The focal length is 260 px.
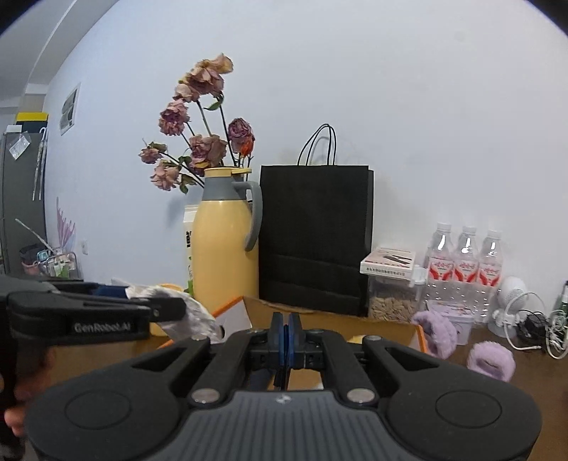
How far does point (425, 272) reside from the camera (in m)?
0.479

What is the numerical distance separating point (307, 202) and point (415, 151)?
0.279m

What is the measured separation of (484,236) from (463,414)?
606 millimetres

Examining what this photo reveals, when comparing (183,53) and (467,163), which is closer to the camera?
(467,163)

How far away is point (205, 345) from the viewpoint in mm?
87

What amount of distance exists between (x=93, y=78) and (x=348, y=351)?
1.910m

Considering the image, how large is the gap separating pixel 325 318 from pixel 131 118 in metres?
1.120

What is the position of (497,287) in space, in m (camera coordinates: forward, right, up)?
(0.441, 0.468, -0.068)

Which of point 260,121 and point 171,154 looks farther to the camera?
point 171,154

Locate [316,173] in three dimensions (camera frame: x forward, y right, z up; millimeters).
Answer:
(522, 65, 169)

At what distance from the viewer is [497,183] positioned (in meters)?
0.436

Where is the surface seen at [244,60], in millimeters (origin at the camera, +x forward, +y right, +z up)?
(633, -122, 596)

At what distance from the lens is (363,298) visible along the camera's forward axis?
20.72 inches

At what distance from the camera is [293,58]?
0.574 metres

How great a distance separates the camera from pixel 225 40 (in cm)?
64.1

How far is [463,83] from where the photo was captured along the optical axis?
0.411 metres

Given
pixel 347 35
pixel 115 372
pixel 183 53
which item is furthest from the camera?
pixel 183 53

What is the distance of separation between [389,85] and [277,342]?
0.643 metres

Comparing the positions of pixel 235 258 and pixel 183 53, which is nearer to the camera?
pixel 235 258

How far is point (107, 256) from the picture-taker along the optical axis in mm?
1164

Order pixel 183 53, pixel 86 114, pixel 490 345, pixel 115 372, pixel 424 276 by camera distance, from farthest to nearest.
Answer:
pixel 86 114 → pixel 183 53 → pixel 424 276 → pixel 490 345 → pixel 115 372

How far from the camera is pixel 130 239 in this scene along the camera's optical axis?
102.7 centimetres

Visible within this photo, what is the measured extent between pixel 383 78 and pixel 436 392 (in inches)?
26.41
